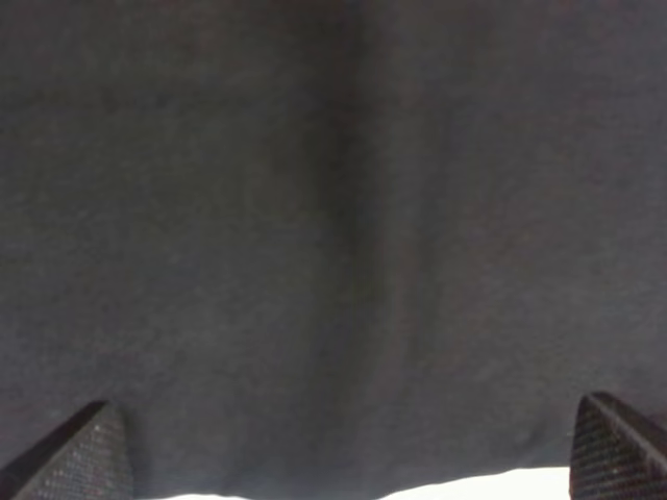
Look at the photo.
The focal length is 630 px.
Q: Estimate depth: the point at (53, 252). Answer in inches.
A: It's about 4.7 in away.
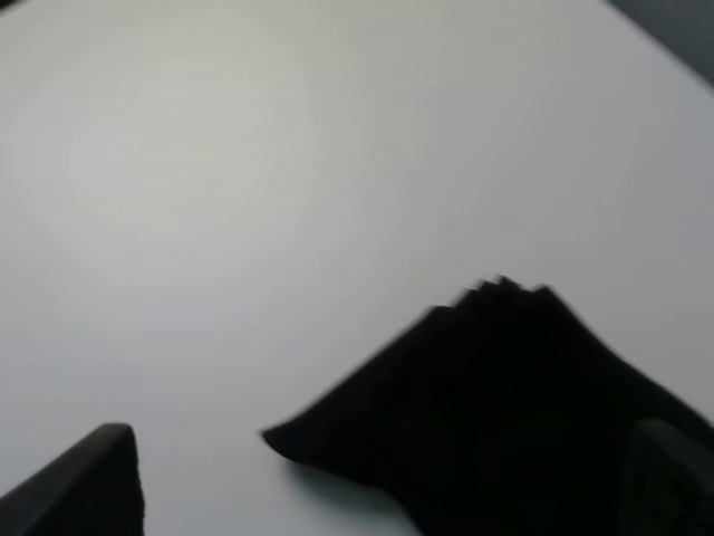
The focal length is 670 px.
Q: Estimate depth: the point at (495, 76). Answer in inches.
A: It's about 19.8 in away.
